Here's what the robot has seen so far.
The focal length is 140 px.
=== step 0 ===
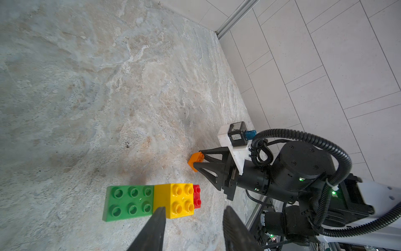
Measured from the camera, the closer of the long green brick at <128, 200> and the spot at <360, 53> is the long green brick at <128, 200>.
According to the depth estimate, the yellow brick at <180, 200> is fifteen centimetres from the camera.
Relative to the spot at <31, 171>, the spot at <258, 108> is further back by fifty-three centimetres.
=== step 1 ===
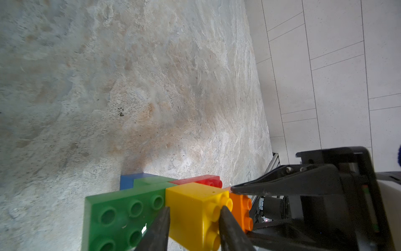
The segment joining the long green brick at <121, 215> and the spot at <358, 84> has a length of seventy-three centimetres.
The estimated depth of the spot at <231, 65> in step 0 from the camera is seventy-three centimetres.
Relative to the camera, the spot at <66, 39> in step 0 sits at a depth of twenty-four centimetres.
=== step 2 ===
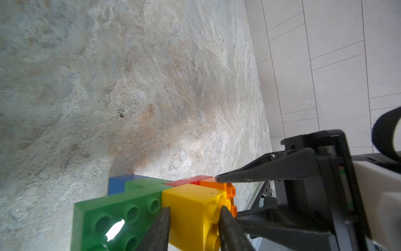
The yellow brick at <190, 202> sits eight centimetres from the camera.
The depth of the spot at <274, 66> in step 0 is sixty-two centimetres.
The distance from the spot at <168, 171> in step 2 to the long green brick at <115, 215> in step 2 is fifteen centimetres.
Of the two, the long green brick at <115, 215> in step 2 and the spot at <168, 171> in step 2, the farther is the spot at <168, 171> in step 2.
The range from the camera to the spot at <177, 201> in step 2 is nine centimetres.
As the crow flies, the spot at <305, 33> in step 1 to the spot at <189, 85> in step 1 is fifty-three centimetres.
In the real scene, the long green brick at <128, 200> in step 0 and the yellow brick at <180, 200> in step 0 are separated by five centimetres, point to point.
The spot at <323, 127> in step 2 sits fifty-six centimetres from the camera.
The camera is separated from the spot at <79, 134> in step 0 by twenty-one centimetres.
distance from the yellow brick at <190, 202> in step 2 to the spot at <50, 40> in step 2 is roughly twenty centimetres
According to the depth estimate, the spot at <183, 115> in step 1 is twenty-six centimetres from the camera.
